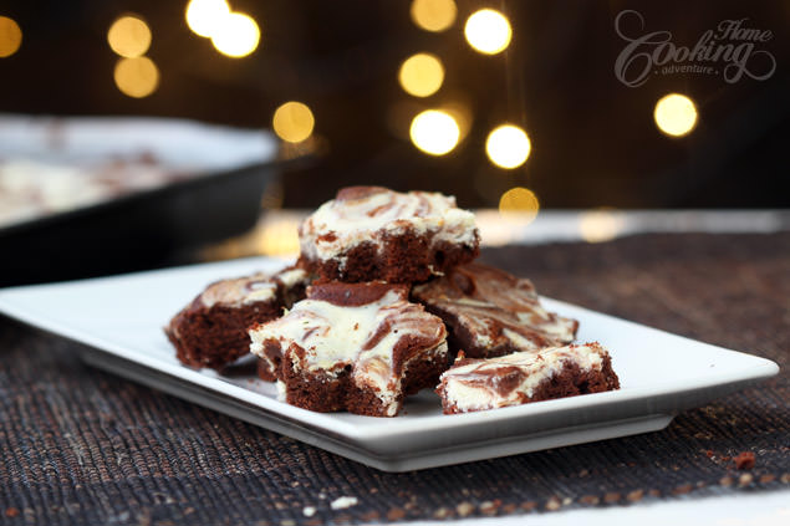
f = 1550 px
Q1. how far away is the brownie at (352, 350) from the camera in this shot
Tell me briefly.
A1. Looks like 47.1 cm.

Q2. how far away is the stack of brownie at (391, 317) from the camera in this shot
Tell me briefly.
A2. Looks like 47.0 cm.

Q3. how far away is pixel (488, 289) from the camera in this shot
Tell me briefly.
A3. Looks like 52.1 cm.

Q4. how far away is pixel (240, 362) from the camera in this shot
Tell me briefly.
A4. Looks like 53.7 cm.

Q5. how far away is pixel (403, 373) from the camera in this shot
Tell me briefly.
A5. Looks like 46.6 cm.

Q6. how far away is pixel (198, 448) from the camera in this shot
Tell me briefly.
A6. Looks like 47.2 cm.

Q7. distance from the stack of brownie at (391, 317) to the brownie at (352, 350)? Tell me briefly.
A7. About 1.5 cm.

